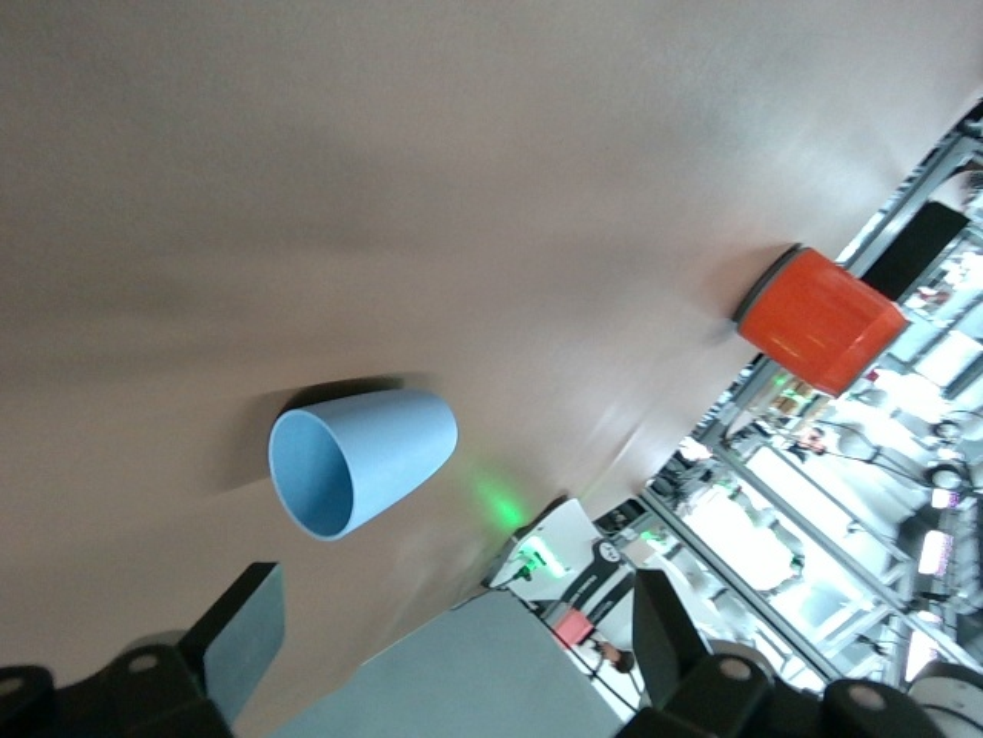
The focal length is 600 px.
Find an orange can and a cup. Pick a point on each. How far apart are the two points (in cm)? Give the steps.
Orange can: pixel (816, 319), depth ≈ 93.3 cm
Cup: pixel (361, 458), depth ≈ 33.5 cm
Offset in the image plane ≈ 59.6 cm
Depth offset = 93.3 − 33.5 = 59.8 cm
Distance = √(offset in the image plane² + depth offset²) = √(59.6² + 59.8²) = 84.4 cm
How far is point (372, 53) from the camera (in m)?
0.24
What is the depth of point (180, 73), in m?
0.20
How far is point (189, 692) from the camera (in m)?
0.10
